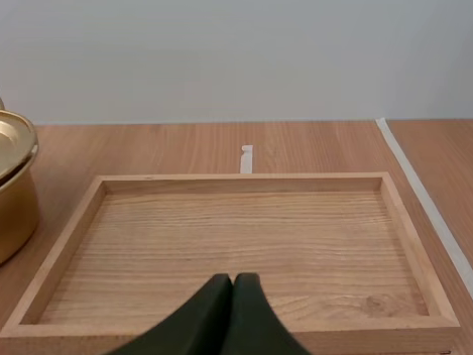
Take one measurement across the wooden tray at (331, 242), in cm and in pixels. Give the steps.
Actual span: about 26.0 cm
Edge pixels: (39, 269), (429, 261)
Span in pixels = sqrt((429 - 39)^2 + (269 - 261)^2) = 390 px
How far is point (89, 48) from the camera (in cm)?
42.1
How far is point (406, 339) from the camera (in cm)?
22.8
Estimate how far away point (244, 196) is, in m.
0.346
